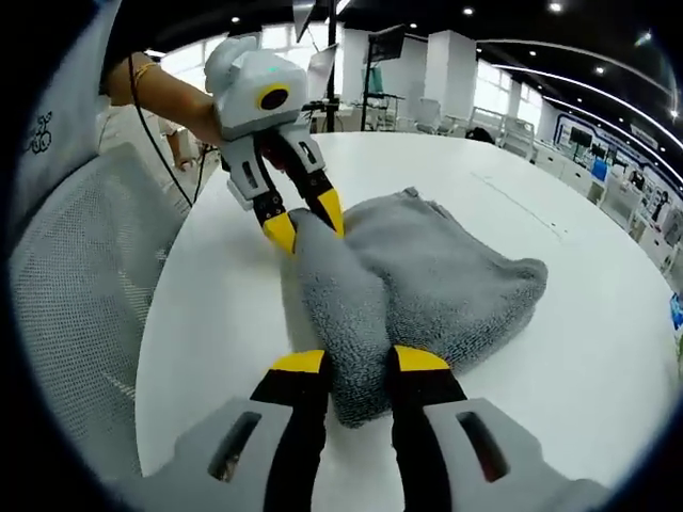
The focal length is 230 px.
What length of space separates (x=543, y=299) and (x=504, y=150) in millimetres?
985

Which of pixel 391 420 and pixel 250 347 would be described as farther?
pixel 250 347

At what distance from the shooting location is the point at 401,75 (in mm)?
3663

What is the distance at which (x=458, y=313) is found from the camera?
0.414ft

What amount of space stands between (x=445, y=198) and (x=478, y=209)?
56 mm

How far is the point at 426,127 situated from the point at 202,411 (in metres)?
3.639

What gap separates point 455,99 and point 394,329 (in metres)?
4.790

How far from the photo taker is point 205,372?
0.117m

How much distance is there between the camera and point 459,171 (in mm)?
452

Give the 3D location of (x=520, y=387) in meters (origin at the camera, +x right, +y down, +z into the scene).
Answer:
(0.121, 0.100, 0.106)

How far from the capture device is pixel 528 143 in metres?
1.860

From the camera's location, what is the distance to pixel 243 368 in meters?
0.125

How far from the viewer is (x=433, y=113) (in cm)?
287.1

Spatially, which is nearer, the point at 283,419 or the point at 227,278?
the point at 283,419

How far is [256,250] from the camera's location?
221 mm

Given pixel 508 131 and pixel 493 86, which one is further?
pixel 493 86

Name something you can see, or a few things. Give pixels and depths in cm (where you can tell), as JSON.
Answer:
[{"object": "towel", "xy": [448, 267], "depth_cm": 16.4}, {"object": "chair", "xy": [85, 277]}]

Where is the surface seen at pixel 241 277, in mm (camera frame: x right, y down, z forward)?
(-103, 26, 190)
